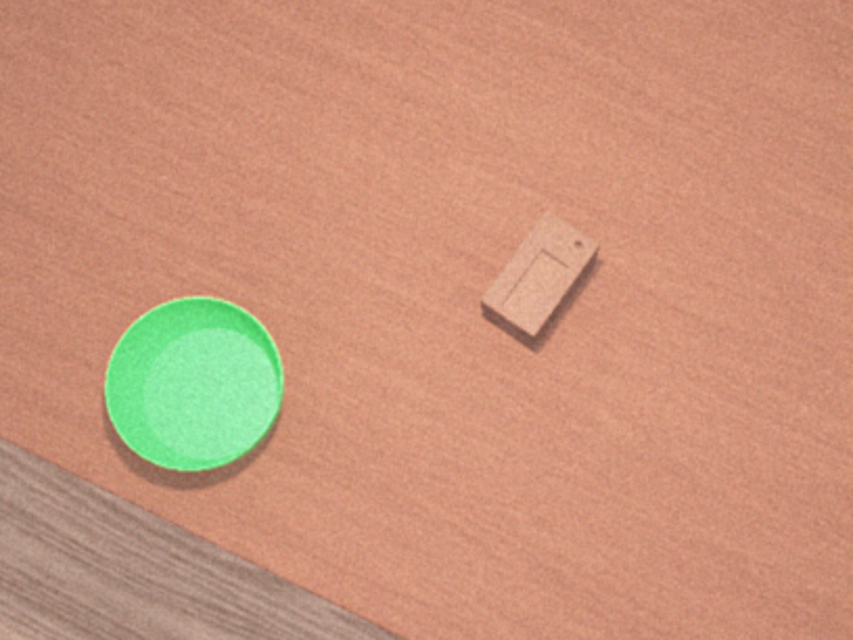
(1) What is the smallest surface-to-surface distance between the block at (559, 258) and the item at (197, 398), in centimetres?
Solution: 16.6
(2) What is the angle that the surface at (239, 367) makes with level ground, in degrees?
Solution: 0
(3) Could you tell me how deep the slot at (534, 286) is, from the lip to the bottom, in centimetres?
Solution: 0.5
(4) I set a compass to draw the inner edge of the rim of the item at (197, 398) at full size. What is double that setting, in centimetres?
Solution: 13.6
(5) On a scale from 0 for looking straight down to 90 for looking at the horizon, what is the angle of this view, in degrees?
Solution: 15
